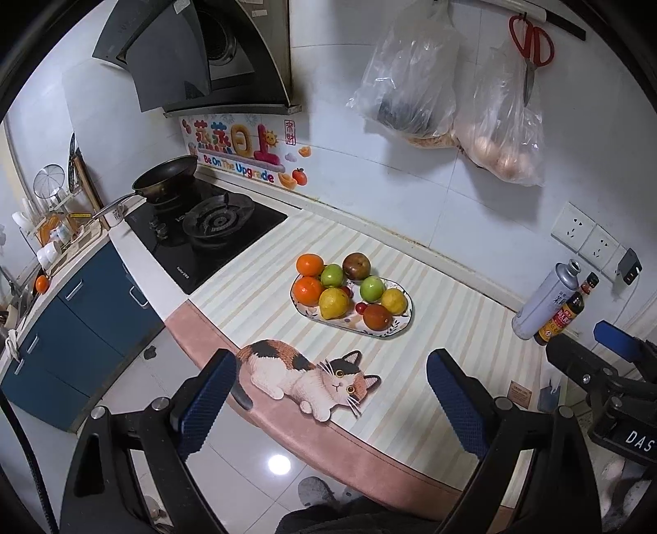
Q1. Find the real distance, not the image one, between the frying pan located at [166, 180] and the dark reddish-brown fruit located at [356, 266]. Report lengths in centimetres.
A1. ~77cm

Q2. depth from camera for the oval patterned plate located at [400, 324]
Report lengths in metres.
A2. ~0.52m

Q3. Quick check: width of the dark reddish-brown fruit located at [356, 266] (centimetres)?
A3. ~6cm

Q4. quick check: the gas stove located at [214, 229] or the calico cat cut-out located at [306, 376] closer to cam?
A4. the calico cat cut-out

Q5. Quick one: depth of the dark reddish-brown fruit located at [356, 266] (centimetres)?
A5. ~54cm

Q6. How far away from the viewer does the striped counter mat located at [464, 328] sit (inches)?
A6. ~21in

